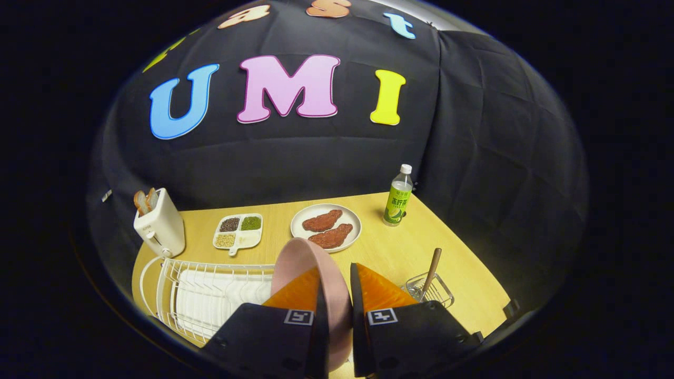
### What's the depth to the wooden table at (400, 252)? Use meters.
That's 0.415 meters.

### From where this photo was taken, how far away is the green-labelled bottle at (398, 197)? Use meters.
Depth: 0.448 meters.

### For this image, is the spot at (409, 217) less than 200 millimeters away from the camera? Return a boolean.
false

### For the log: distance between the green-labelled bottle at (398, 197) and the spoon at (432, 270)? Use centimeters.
Straight line: 25.2 centimeters.

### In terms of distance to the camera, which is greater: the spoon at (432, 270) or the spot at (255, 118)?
Probably the spot at (255, 118).

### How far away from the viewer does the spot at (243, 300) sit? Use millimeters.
It's 251 millimeters away.

